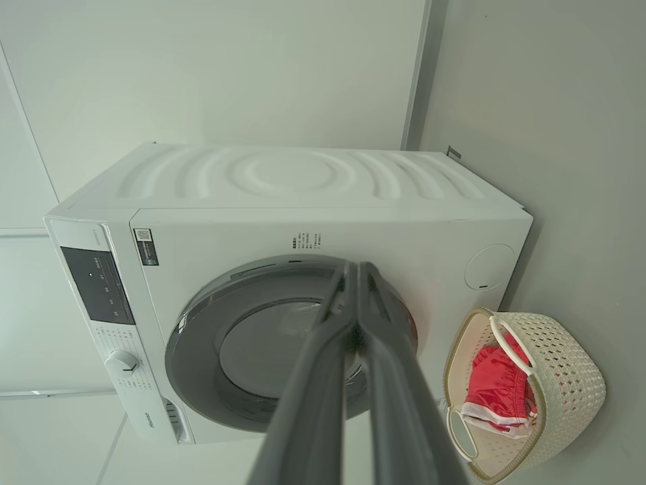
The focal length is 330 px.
distance from camera to the spot at pixel (330, 54)?
A) 437 mm
B) 873 mm
B
closest to cam between the spot at pixel (485, 419) and the spot at pixel (550, 423)?
A) the spot at pixel (550, 423)
B) the spot at pixel (485, 419)
A
The spot at pixel (485, 419) and the spot at pixel (495, 393): distance?
A) 37 mm
B) 51 mm
C) 101 mm
D) 72 mm
B
Distance of the spot at pixel (642, 450) from the lens?
A) 367 mm
B) 588 mm
A
